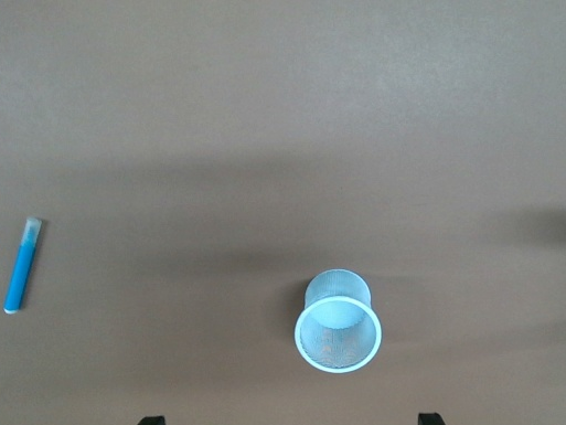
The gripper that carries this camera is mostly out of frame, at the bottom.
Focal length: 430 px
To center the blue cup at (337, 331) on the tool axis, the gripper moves 3.4 centimetres to the right and 6.3 centimetres down.
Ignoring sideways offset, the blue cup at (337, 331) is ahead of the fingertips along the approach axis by 36.3 centimetres.
